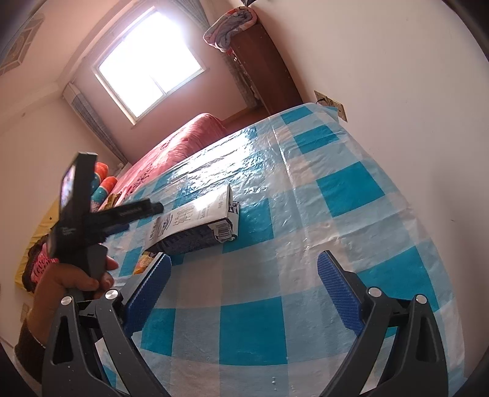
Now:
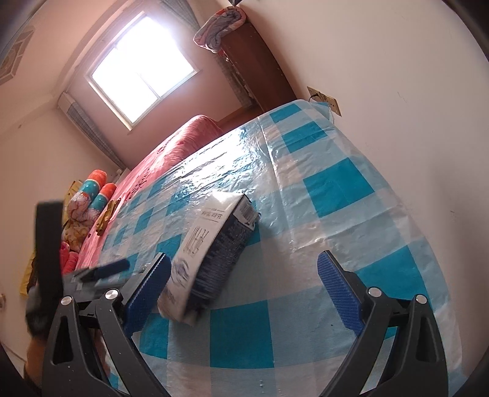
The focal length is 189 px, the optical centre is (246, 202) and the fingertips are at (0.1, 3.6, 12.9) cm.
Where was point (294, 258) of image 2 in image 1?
[308, 255]
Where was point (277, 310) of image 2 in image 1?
[292, 306]
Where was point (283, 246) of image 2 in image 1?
[297, 244]
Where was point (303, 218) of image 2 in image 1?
[316, 217]
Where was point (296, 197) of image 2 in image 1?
[310, 196]
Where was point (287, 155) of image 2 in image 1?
[299, 156]
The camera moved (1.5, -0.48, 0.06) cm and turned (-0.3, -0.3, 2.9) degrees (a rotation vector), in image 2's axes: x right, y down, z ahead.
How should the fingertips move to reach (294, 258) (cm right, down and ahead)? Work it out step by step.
In image 1: (308, 255)
Lens distortion: too large to triangulate
Depth ≈ 14.3 cm
Right of the camera ≈ 3.8 cm
Down from the camera ≈ 4.5 cm
From the fingertips = (right, down, depth) - fingertips = (3.8, 4.5, 14.3) - (0.1, 3.6, 12.9) = (3.7, 0.9, 1.4) cm
If I closed now, would that point be between the fingertips? maybe
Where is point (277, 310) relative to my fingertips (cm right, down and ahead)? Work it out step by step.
In image 1: (292, 306)
Lens distortion: too large to triangulate
Depth ≈ 12.1 cm
Right of the camera ≈ 2.3 cm
Down from the camera ≈ 7.9 cm
From the fingertips = (right, down, depth) - fingertips = (2.3, 7.9, 12.1) - (0.1, 3.6, 12.9) = (2.2, 4.3, -0.8) cm
If I closed now, would that point be between the fingertips? no
